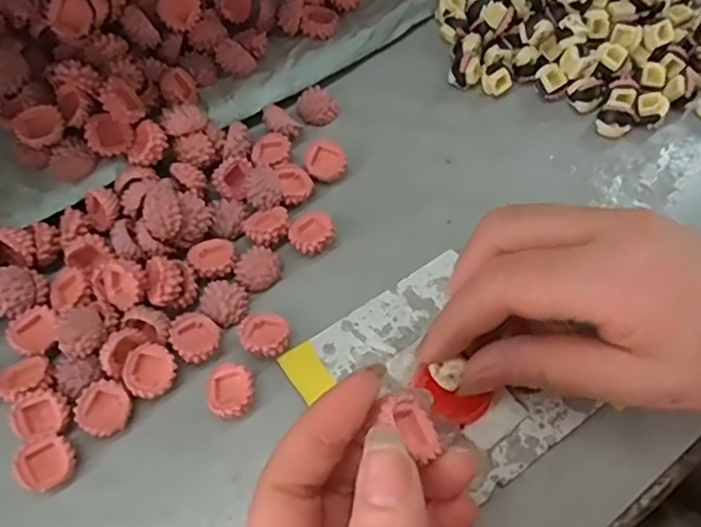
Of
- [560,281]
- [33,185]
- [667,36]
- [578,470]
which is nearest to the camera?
[560,281]

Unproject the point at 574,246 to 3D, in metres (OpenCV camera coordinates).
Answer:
(0.073, -0.005, 0.199)

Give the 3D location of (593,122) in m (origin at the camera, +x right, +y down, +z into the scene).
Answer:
(0.122, -0.071, 0.308)

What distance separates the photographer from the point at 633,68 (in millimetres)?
320

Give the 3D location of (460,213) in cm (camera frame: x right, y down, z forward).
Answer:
(5.2, -2.3, 28.8)

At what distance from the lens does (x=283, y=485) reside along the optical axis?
0.180 meters

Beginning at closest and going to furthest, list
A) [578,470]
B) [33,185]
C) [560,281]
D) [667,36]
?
[560,281]
[578,470]
[33,185]
[667,36]

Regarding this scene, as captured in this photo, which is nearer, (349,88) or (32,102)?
(32,102)

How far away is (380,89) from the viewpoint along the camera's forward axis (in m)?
0.319

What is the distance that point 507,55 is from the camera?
1.038ft

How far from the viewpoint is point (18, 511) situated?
0.734ft

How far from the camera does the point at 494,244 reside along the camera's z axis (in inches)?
8.51

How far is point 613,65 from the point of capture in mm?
303

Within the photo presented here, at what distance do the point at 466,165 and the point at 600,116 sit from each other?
72 mm

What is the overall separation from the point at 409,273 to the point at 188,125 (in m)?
0.119

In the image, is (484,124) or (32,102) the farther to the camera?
(484,124)

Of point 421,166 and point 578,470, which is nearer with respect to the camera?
point 578,470

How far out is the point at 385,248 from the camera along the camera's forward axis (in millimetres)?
278

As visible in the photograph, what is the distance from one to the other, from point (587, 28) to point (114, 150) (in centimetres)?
24.0

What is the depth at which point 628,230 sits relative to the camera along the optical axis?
197 millimetres

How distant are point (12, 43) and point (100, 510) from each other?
210mm

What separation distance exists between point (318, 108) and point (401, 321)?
118 millimetres

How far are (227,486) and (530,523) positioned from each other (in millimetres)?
113
